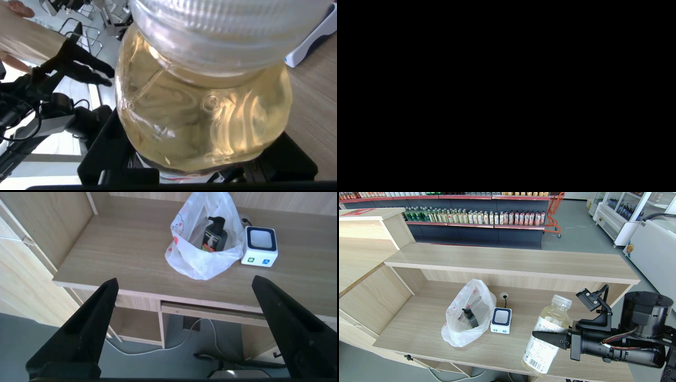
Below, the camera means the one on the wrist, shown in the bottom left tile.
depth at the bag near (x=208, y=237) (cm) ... 51
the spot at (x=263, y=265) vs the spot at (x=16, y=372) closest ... spot at (x=263, y=265)
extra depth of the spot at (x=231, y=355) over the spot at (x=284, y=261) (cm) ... 52
